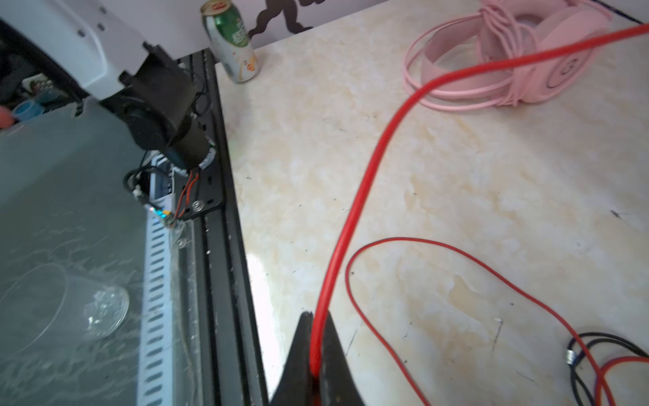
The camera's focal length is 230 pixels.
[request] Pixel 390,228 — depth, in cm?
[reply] That's 27.9 centimetres.
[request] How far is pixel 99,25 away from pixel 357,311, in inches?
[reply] About 13.9 inches.
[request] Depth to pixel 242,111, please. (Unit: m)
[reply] It's roughly 0.418 metres from the lens.
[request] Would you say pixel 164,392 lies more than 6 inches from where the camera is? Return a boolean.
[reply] True
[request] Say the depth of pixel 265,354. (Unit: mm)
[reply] Close to 238 millimetres.
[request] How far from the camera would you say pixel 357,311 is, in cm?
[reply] I'd estimate 24.3 centimetres.
